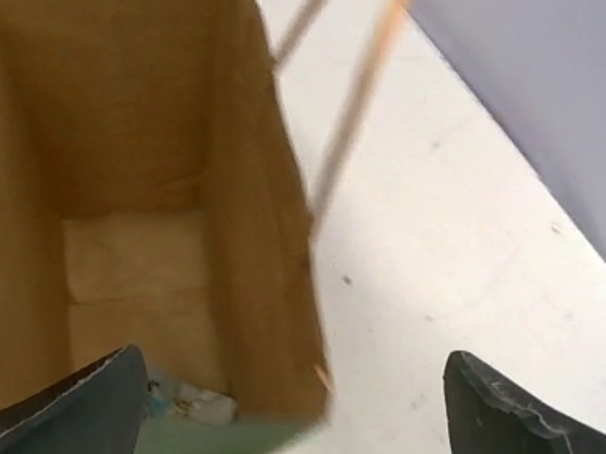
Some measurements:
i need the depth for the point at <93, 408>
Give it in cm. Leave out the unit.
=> 11.6
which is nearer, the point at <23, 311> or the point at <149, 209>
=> point at <23, 311>
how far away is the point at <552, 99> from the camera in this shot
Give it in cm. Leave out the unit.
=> 56.6
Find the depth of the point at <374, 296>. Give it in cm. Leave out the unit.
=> 52.3
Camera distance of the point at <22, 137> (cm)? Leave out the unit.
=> 35.9
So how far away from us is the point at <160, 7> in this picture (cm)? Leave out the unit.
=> 30.9
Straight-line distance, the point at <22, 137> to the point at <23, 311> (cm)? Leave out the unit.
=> 10.3
